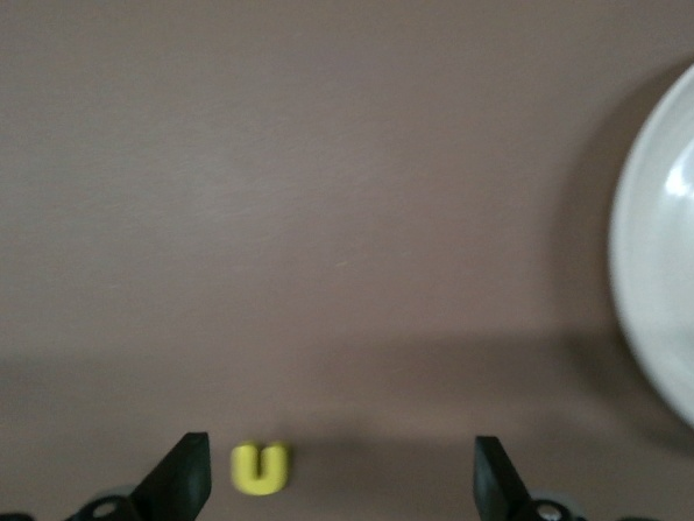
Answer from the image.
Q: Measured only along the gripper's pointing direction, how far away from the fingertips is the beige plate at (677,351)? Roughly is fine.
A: 0.04 m
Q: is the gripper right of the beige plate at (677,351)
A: no
